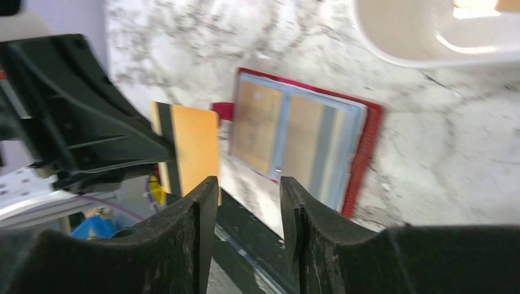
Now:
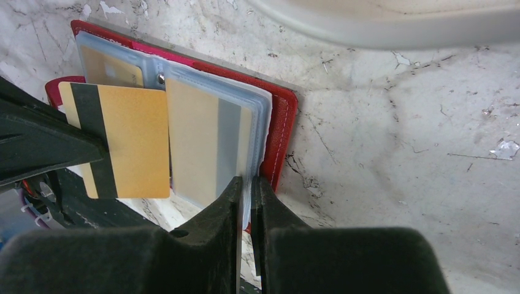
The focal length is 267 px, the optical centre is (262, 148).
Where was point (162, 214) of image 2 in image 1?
[258, 203]
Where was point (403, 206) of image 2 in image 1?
[456, 201]
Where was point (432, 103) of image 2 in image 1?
[477, 123]
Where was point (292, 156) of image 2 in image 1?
[371, 158]
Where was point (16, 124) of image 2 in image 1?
moved
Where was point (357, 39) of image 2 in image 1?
[426, 81]
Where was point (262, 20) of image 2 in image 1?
[364, 67]
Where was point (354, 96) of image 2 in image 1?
[421, 117]
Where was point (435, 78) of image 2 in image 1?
[479, 106]
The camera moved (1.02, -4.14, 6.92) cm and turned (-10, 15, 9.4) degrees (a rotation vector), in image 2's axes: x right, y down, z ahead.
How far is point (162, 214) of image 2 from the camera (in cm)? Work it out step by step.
In image 1: (258, 203)
Lens distortion: small
With the camera's turn undone = (258, 203) rotated by (10, -15, -9.4) degrees = (193, 162)
Disparity in y = 162 - 214 = -52 px
Pixels from centre = 162 - 148 = 14 px
Depth = (focal length * move down - pixels from centre * move ahead) / disparity = (267 * (-4.14) - 14 * 6.92) / (-52) = (-1105.38 - 96.88) / (-52) = -1202.26 / (-52) = 23.1 cm
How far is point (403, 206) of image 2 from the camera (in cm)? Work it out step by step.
In image 1: (456, 201)
Lens distortion: small
With the camera's turn undone = (456, 201) rotated by (10, -15, -9.4) degrees = (365, 127)
Disparity in y = 127 - 206 = -79 px
Pixels from centre = 127 - 148 = -21 px
Depth = (focal length * move down - pixels from centre * move ahead) / disparity = (267 * (-4.14) - (-21) * 6.92) / (-79) = (-1105.38 - (-145.32)) / (-79) = -960.06 / (-79) = 12.2 cm
